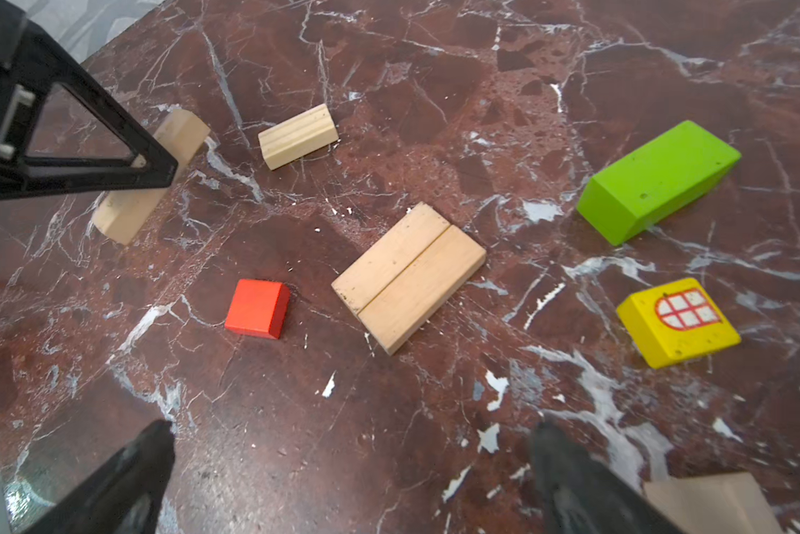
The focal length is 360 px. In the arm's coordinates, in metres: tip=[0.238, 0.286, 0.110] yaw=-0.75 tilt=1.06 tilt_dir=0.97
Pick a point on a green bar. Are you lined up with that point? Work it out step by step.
Green bar: pixel (679, 165)
Where the gripper would land if lowered vertically: (397, 458)
Error right in the image ≈ 0.158 m
Error up in the image ≈ 0.114 m
Image right, in the arm's axes = (cos(yaw), sin(yaw)) = (cos(-0.75), sin(-0.75)) = (0.732, -0.682)
Image up, in the arm's axes = (-sin(yaw), cos(yaw)) = (0.682, 0.732)
Move = error right × image right + error up × image up = 0.158 × (0.732, -0.682) + 0.114 × (0.682, 0.732) = (0.193, -0.024) m
Target = tip + move = (0.238, 0.286) + (0.193, -0.024) = (0.431, 0.262) m
Length of the move = √(0.193² + (-0.024)²) = 0.194 m
Lined up (within 0.02 m)? 0.194 ≥ 0.02, so no
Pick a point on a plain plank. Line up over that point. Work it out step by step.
Plain plank: pixel (423, 225)
Where the gripper would land if lowered vertically: (397, 458)
Error right in the image ≈ 0.029 m
Error up in the image ≈ 0.111 m
Image right, in the arm's axes = (cos(yaw), sin(yaw)) = (cos(-0.75), sin(-0.75)) = (0.732, -0.682)
Image up, in the arm's axes = (-sin(yaw), cos(yaw)) = (0.682, 0.732)
Move = error right × image right + error up × image up = 0.029 × (0.732, -0.682) + 0.111 × (0.682, 0.732) = (0.097, 0.061) m
Target = tip + move = (0.238, 0.286) + (0.097, 0.061) = (0.335, 0.347) m
Length of the move = √(0.097² + 0.061²) = 0.115 m
Lined up already (within 0.02 m)? 0.115 ≥ 0.02, so no
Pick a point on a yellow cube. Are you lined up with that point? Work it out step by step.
Yellow cube: pixel (676, 323)
Where the gripper would land if lowered vertically: (397, 458)
Error right in the image ≈ 0.130 m
Error up in the image ≈ 0.043 m
Image right, in the arm's axes = (cos(yaw), sin(yaw)) = (cos(-0.75), sin(-0.75)) = (0.732, -0.682)
Image up, in the arm's axes = (-sin(yaw), cos(yaw)) = (0.682, 0.732)
Move = error right × image right + error up × image up = 0.130 × (0.732, -0.682) + 0.043 × (0.682, 0.732) = (0.124, -0.057) m
Target = tip + move = (0.238, 0.286) + (0.124, -0.057) = (0.362, 0.229) m
Length of the move = √(0.124² + (-0.057)²) = 0.136 m
Lined up (within 0.02 m)? 0.136 ≥ 0.02, so no
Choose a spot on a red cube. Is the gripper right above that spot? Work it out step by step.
Red cube: pixel (256, 316)
Where the gripper would land if lowered vertically: (397, 458)
Error right in the image ≈ -0.075 m
Error up in the image ≈ 0.069 m
Image right, in the arm's axes = (cos(yaw), sin(yaw)) = (cos(-0.75), sin(-0.75)) = (0.732, -0.682)
Image up, in the arm's axes = (-sin(yaw), cos(yaw)) = (0.682, 0.732)
Move = error right × image right + error up × image up = -0.075 × (0.732, -0.682) + 0.069 × (0.682, 0.732) = (-0.008, 0.102) m
Target = tip + move = (0.238, 0.286) + (-0.008, 0.102) = (0.230, 0.388) m
Length of the move = √((-0.008)² + 0.102²) = 0.102 m
Lined up (within 0.02 m)? 0.102 ≥ 0.02, so no
